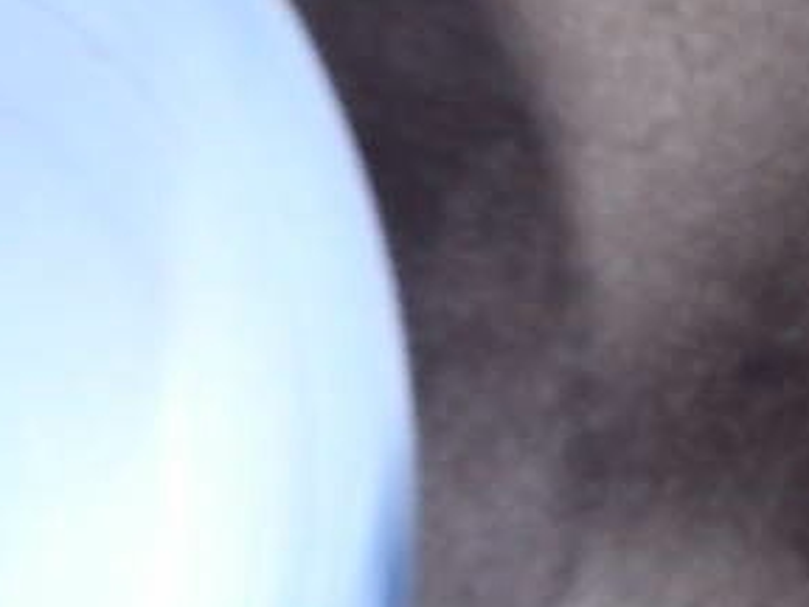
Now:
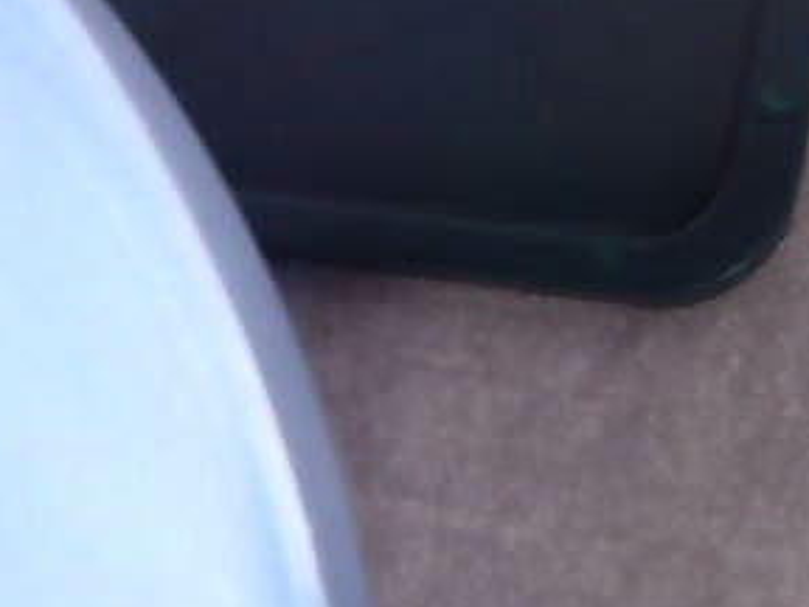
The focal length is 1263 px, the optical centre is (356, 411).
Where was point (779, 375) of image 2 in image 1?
out of view
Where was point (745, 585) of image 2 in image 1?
out of view
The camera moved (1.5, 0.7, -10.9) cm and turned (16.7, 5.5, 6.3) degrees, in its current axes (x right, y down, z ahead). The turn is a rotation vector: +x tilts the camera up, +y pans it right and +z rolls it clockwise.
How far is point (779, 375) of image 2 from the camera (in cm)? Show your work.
In image 1: out of view, so can't triangulate
Depth ≈ 23.4 cm
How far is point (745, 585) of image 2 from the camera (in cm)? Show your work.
In image 1: out of view, so can't triangulate
Depth ≈ 23.0 cm
